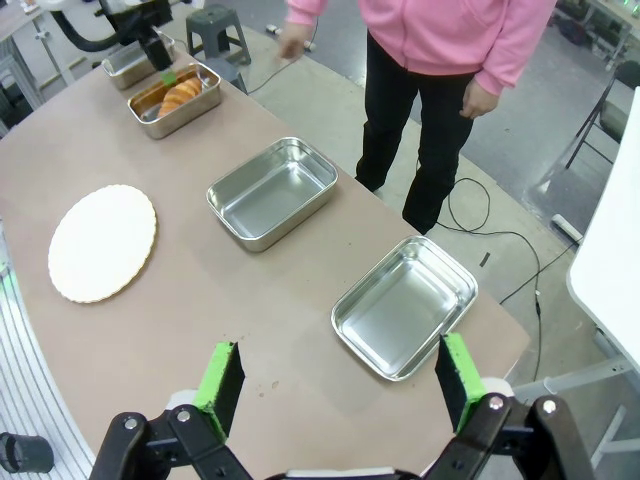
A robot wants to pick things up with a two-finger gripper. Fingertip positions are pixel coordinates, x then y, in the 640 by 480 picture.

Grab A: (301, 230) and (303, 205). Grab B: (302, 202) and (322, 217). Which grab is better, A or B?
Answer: B

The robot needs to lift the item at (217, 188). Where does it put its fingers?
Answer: [[288, 211], [306, 231]]

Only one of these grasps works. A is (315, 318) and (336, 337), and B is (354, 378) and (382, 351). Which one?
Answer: B

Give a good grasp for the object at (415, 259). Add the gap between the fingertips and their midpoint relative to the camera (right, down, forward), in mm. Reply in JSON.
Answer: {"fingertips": [[374, 254], [401, 275]], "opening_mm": 50, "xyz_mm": [96, 25, 511]}

